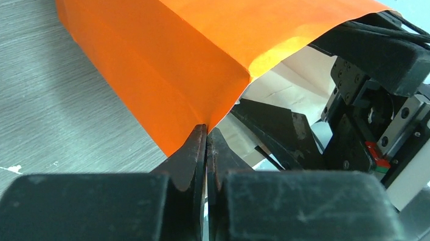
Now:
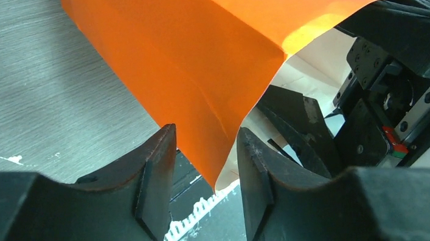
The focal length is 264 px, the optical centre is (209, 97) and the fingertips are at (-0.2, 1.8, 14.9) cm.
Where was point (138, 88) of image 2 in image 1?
[130, 98]
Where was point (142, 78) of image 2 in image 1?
[134, 91]
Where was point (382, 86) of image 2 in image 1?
[364, 101]
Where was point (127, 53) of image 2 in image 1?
[119, 68]
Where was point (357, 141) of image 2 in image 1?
[343, 157]
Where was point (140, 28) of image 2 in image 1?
[130, 46]
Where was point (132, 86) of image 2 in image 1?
[123, 95]
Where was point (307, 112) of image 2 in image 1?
[295, 128]
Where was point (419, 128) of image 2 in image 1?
[399, 143]
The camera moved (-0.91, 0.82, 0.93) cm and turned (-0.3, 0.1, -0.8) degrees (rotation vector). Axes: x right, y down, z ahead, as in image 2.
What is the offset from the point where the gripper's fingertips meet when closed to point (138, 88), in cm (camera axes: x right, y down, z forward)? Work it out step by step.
Same point in image 1: (130, 98)
Lens distortion: small
Without the rotation = (130, 98) rotated by (0.3, -0.1, 0.8) degrees = (130, 96)
Parallax in x = 130 − 138 = -8 px, too small to triangulate
Depth ≈ 20.7 cm
Right of the camera = (x − centre x) × depth ÷ focal length = (138 − 209) × 20.7 ÷ 264 = -5.6 cm
Down from the camera = (y − centre y) × depth ÷ focal length = (88 − 97) × 20.7 ÷ 264 = -0.7 cm
From the fingertips = (right, down, depth) − fingertips = (-5.6, -0.7, 20.7) − (-0.2, 1.8, 14.9) = (-5.4, -2.5, 5.8) cm
If I closed now, would that point be between the fingertips? no
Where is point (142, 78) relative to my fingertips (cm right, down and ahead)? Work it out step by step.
Same point in image 1: (134, 91)
Lens distortion: small
Without the rotation = (134, 91) rotated by (0.3, -0.1, 0.8) degrees = (134, 89)
Parallax in y = 89 − 78 = 11 px
Pixels from centre = 89 − 97 = -8 px
Depth = (focal length × move down − pixels from centre × move ahead) ÷ parallax = (264 × 0.82 − (-8) × 0.93) ÷ 11 = (216.48 − (-7.44)) ÷ 11 = 223.92 ÷ 11 = 20.4 cm
Right of the camera = (x − centre x) × depth ÷ focal length = (142 − 209) × 20.4 ÷ 264 = -5.2 cm
Down from the camera = (y − centre y) × depth ÷ focal length = (78 − 97) × 20.4 ÷ 264 = -1.5 cm
From the fingertips = (right, down, depth) − fingertips = (-5.2, -1.5, 20.4) − (-0.2, 1.8, 14.9) = (-5.0, -3.3, 5.5) cm
If I closed now, would that point be between the fingertips? no
